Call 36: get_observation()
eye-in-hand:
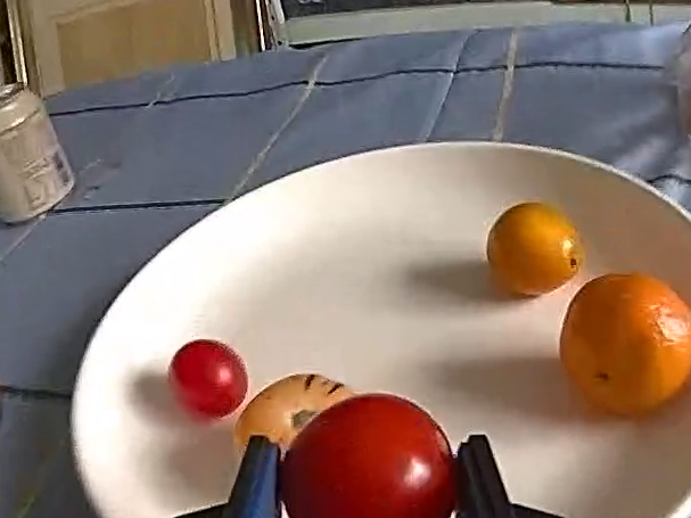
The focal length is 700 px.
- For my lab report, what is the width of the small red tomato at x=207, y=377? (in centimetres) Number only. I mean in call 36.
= 2.9
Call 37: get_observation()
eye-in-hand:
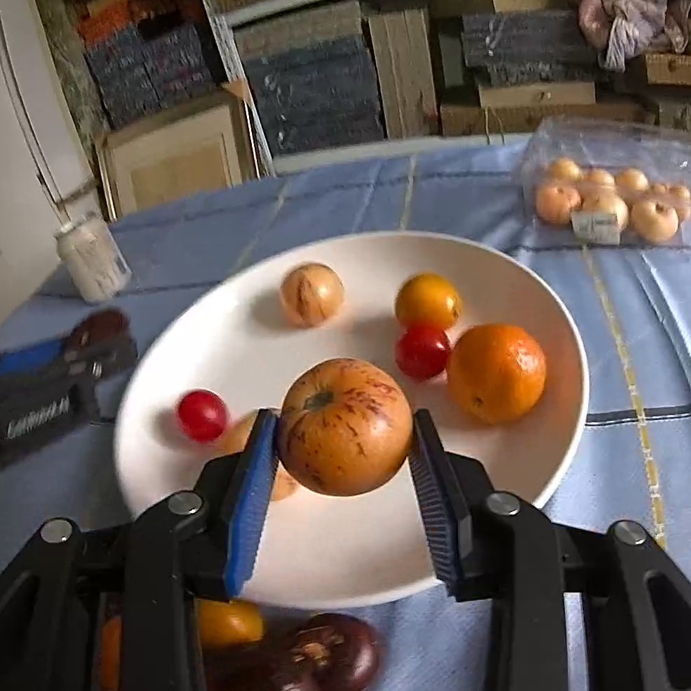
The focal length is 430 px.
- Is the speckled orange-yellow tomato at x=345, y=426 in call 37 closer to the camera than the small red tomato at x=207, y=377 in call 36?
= yes
